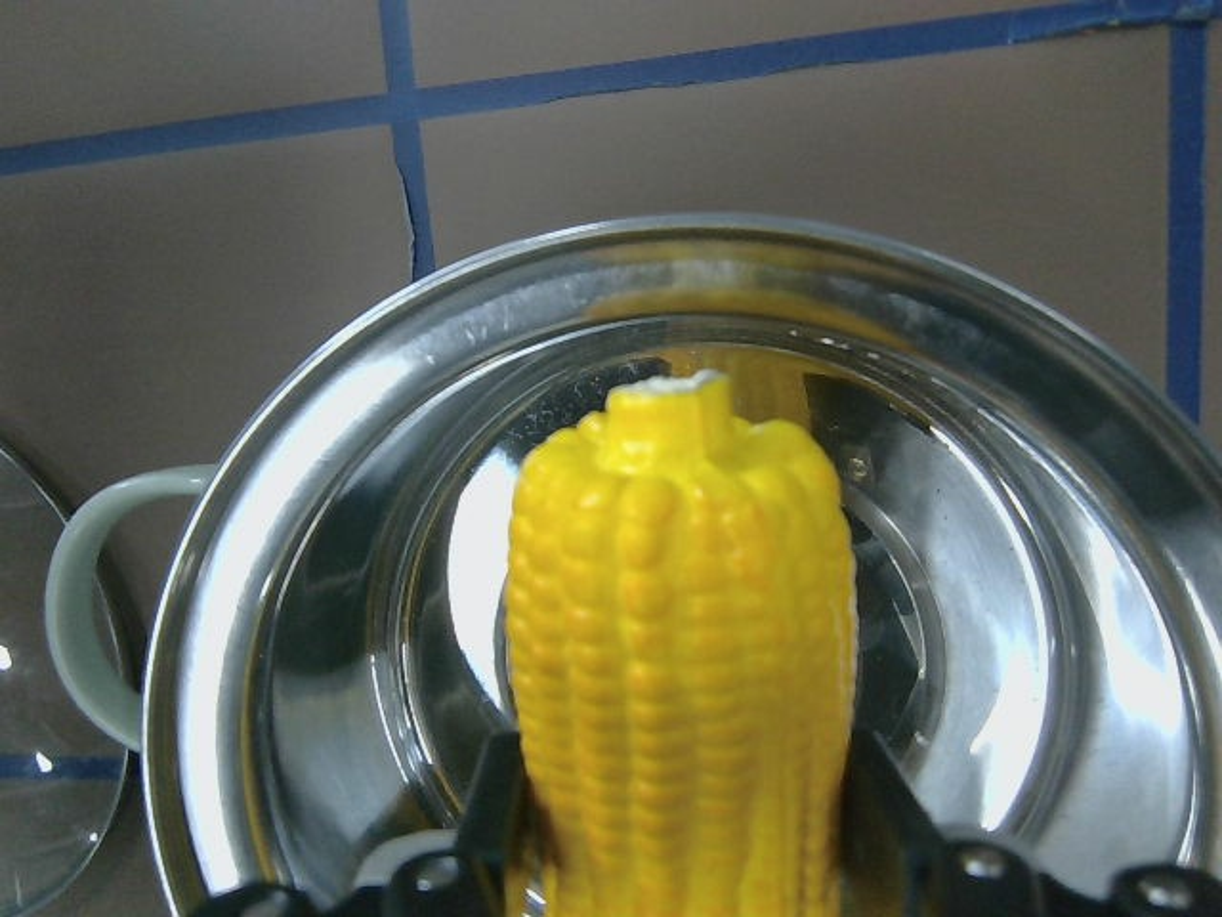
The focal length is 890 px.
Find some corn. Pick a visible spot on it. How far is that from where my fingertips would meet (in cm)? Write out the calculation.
Where the fingertips would meet: at (681, 781), depth ~ 16.0 cm
Corn: at (678, 633), depth ~ 12.6 cm
Forward = object depth - fingertip depth = 12.6 - 16.0 = -3.4 cm
Right of the fingertips ~ -0.3 cm
Down from the fingertips ~ -3.3 cm
Total distance = sqrt(forward**2 + right**2 + down**2) = sqrt((-3.4)**2 + (-0.3)**2 + (-3.3)**2) = 4.7 cm
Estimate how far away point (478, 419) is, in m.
0.22
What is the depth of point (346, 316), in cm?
31.0
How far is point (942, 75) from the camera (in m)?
0.27
